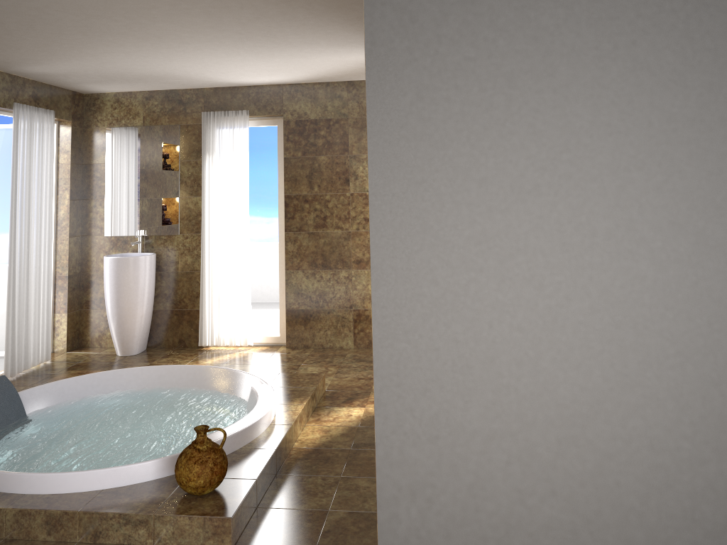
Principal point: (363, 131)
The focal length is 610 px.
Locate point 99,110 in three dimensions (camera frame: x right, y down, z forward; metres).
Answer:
(-2.66, -0.21, 6.19)

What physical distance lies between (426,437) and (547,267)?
0.62m

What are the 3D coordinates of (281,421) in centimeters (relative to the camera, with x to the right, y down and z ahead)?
(-47, 167, 353)

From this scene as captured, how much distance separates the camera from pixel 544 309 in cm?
183

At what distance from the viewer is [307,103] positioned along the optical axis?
5918 mm

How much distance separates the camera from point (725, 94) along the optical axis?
5.98 feet

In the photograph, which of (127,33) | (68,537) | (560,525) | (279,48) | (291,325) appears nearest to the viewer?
(560,525)

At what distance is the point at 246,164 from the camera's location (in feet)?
19.4

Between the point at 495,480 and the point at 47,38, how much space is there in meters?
3.75

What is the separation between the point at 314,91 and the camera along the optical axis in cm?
592

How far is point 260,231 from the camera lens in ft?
67.7

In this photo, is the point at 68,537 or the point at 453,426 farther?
the point at 68,537

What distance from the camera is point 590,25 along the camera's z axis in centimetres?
189

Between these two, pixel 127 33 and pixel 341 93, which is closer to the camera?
pixel 127 33

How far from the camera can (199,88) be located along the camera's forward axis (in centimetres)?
607

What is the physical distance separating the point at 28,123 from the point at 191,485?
149 inches

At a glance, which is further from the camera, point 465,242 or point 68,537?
point 68,537

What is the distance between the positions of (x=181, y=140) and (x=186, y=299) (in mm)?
1542

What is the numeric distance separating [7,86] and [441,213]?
4.60 metres

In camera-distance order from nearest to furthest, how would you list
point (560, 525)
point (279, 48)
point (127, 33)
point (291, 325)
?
point (560, 525) < point (127, 33) < point (279, 48) < point (291, 325)

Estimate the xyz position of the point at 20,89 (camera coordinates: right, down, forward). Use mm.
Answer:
(-2952, -365, 5287)

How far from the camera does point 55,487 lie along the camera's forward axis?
2.74 meters

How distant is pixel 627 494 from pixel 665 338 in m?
0.45
